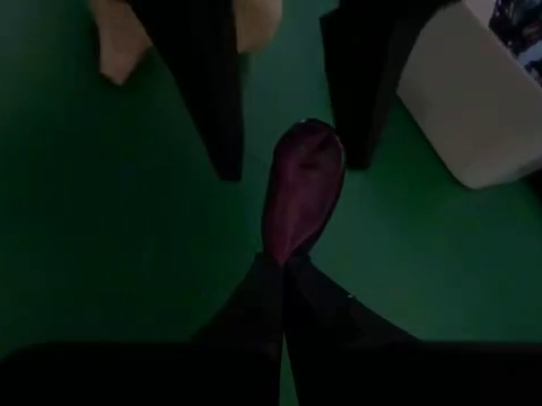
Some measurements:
Q1. Say the depth of the purple eggplant. Answer in centimetres.
A1. 10.7

